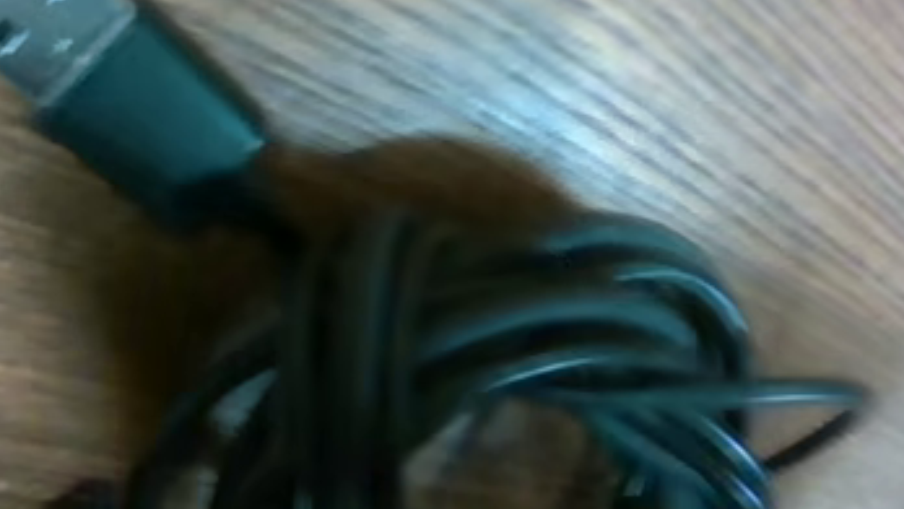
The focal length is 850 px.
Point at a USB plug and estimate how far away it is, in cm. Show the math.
Position in the image: (141, 107)
Endpoints: (47, 135), (159, 16)
Span in the image = √((159 − 47)² + (135 − 16)²) = 163 px
Physical span ≈ 1.5 cm
Depth = focal length × physical span ÷ span in the image = 850 × 1.5 ÷ 163 = 7.8 cm
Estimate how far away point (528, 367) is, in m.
0.093
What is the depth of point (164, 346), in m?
0.093
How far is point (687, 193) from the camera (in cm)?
12.5
